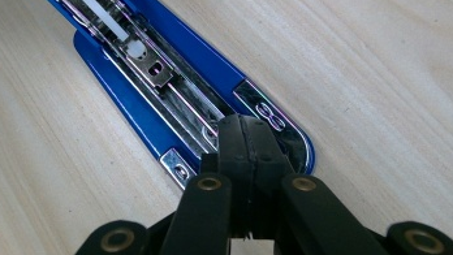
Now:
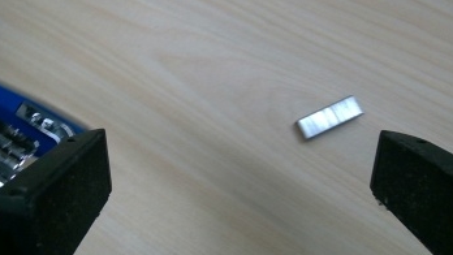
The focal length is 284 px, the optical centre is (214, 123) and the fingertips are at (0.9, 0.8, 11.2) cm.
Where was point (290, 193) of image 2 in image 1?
out of view
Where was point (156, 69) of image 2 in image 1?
[425, 82]
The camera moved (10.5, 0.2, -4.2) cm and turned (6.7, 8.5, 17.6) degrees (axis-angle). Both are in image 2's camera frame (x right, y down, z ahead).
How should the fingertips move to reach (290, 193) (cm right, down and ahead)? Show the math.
Match in image 1: out of view, so can't triangulate
Depth ≈ 15.9 cm
Right of the camera = (x − centre x) × depth / focal length = (290 − 214) × 15.9 / 284 = 4.3 cm
Down from the camera = (y − centre y) × depth / focal length = (193 − 123) × 15.9 / 284 = 3.9 cm
From the fingertips = (right, down, depth) − fingertips = (4.3, 3.9, 15.9) − (0.9, 0.8, 11.2) = (3.4, 3.1, 4.7) cm
Between the fingers? no
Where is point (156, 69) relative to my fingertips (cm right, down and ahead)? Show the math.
Match in image 1: (425, 82)
Lens distortion: small
With the camera's turn undone = (425, 82) rotated by (-6.7, -8.5, -17.6) degrees = (348, 68)
Shift in x = 348 − 156 = 192 px
Pixels from centre = 348 − 214 = 134 px
Depth = (focal length × move right − pixels from centre × move ahead) / shift = (284 × 10.5 − 134 × (-4.2)) / 192 = (2982 − (-562.8)) / 192 = 3544.8 / 192 = 18.5 cm
Right of the camera = (x − centre x) × depth / focal length = (156 − 214) × 18.5 / 284 = -3.8 cm
Down from the camera = (y − centre y) × depth / focal length = (69 − 123) × 18.5 / 284 = -3.5 cm
From the fingertips = (right, down, depth) − fingertips = (-3.8, -3.5, 18.5) − (0.9, 0.8, 11.2) = (-4.7, -4.3, 7.3) cm
Between the fingers? no
